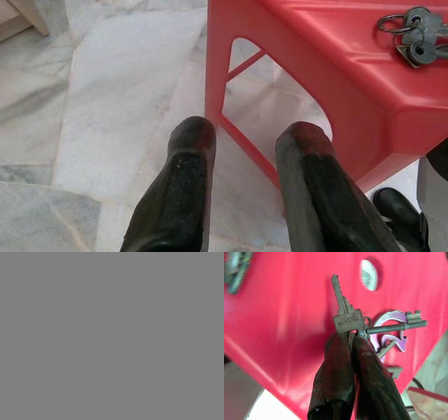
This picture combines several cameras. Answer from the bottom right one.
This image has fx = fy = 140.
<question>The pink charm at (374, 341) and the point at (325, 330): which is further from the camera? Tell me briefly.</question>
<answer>I'd go with the pink charm at (374, 341).</answer>
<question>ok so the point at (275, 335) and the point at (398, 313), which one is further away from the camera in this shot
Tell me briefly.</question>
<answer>The point at (398, 313) lies farther out.</answer>
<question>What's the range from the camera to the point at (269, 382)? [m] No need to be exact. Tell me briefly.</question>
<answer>I'd estimate 0.09 m.</answer>
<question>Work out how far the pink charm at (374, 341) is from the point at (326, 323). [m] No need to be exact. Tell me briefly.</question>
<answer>approx 0.05 m</answer>
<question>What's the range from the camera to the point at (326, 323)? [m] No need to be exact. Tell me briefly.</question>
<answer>Estimated at 0.10 m.</answer>
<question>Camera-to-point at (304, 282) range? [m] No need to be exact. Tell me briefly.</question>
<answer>I'd say 0.10 m.</answer>
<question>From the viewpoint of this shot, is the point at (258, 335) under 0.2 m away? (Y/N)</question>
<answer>Y.</answer>
